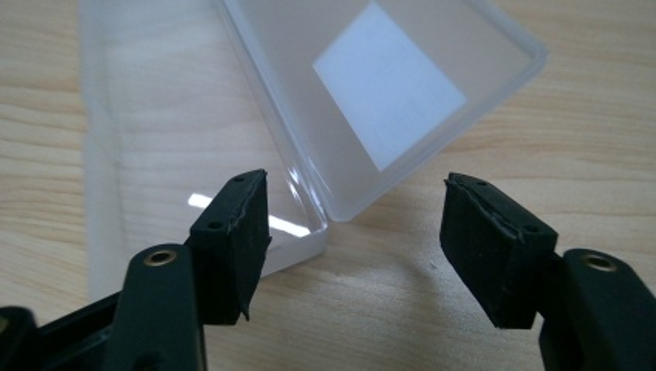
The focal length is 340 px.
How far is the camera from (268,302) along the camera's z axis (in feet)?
0.37

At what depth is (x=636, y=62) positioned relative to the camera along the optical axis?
17.2cm

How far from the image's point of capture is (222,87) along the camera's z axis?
0.17 m

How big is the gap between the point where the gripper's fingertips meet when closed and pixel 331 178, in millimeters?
12

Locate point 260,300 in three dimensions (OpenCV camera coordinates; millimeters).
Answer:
(-22, 39, 112)

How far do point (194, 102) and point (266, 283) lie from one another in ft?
0.32

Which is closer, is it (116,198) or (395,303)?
(395,303)

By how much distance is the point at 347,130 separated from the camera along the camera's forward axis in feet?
0.44

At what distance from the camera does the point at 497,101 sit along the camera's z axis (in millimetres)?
154

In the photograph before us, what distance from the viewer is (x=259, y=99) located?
16.1 cm

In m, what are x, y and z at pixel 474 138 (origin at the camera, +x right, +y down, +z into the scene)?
(0.064, -0.021, 0.147)

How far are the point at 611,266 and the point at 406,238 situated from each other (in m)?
0.07

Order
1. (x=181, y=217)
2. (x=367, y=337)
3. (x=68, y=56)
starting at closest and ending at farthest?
1. (x=367, y=337)
2. (x=181, y=217)
3. (x=68, y=56)

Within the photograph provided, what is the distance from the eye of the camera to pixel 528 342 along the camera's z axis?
0.10 metres

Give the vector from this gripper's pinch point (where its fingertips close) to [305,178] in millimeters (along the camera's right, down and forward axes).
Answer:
(-17, -9, 8)

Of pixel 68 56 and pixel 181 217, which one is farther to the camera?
pixel 68 56

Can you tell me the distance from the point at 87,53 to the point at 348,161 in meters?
0.17

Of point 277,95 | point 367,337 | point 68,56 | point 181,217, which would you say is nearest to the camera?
point 367,337

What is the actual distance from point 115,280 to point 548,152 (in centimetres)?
17.0

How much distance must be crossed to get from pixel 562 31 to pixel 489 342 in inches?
7.03

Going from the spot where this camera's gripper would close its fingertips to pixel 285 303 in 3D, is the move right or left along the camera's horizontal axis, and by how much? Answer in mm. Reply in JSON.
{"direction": "left", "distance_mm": 23}

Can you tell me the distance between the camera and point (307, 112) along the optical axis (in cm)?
14.7

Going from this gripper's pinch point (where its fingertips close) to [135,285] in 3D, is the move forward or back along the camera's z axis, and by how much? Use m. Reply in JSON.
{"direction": "back", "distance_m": 0.054}

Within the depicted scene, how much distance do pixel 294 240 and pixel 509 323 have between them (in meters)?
0.07

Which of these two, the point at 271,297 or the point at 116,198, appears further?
the point at 116,198

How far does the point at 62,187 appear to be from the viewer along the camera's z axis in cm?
13.7

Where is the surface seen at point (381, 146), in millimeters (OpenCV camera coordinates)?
(20, -14, 124)
